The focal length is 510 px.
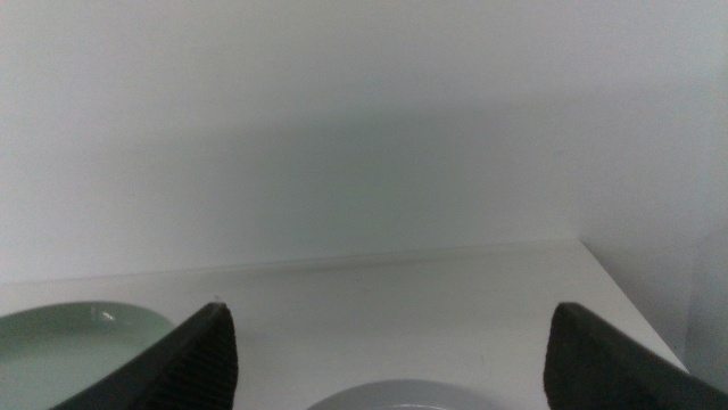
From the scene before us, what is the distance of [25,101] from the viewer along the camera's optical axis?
0.621m

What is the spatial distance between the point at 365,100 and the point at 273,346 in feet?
0.955

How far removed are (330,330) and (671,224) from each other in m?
0.435

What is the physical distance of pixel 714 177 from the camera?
588mm

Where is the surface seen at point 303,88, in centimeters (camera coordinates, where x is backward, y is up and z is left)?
(-59.5, 13.8, 6.2)

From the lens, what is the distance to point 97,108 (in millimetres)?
619

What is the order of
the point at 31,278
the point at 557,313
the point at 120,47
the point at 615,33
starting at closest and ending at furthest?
1. the point at 557,313
2. the point at 615,33
3. the point at 120,47
4. the point at 31,278

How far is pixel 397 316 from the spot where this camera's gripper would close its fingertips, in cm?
41.0

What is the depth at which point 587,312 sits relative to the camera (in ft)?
0.364

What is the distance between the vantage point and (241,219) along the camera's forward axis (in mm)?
657

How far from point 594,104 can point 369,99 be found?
0.254 metres

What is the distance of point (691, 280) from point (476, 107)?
13.93 inches

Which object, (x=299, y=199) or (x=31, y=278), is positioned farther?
(x=31, y=278)

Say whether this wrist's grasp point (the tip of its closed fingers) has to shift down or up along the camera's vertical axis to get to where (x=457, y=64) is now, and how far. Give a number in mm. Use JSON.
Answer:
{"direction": "up", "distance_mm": 192}

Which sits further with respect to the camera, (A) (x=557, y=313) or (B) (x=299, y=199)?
(B) (x=299, y=199)

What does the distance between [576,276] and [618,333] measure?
0.496 m

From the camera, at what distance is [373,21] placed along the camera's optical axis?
1.855ft

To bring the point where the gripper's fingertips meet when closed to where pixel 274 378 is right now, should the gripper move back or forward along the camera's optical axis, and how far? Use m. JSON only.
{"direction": "forward", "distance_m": 0.324}

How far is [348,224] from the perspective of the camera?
651mm

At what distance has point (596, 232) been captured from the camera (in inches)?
24.97

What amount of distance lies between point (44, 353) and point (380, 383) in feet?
1.055

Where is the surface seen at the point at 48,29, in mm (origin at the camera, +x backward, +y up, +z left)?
(-590, 204, 353)

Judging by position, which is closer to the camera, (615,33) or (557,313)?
(557,313)

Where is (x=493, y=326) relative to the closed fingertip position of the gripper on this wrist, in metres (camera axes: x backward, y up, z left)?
(-0.364, -0.079, -0.121)

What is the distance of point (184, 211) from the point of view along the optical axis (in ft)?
2.157

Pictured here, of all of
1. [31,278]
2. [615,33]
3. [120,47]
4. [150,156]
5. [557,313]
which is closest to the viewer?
[557,313]

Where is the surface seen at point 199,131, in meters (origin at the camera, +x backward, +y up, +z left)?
(-0.621, 0.092, 0.189)
